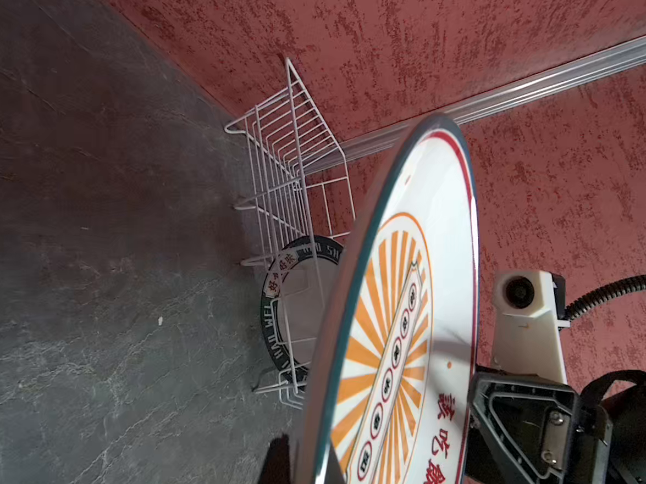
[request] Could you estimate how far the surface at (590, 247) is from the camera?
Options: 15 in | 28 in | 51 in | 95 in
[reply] 28 in
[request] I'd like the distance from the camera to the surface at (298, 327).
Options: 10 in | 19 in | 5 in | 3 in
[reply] 19 in
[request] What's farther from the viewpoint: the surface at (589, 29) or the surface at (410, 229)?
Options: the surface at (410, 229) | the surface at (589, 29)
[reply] the surface at (589, 29)
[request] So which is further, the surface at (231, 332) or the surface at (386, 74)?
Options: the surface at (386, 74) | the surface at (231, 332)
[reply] the surface at (386, 74)
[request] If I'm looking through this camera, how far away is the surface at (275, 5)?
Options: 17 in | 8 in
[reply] 17 in
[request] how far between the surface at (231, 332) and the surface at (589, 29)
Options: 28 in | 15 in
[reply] 28 in
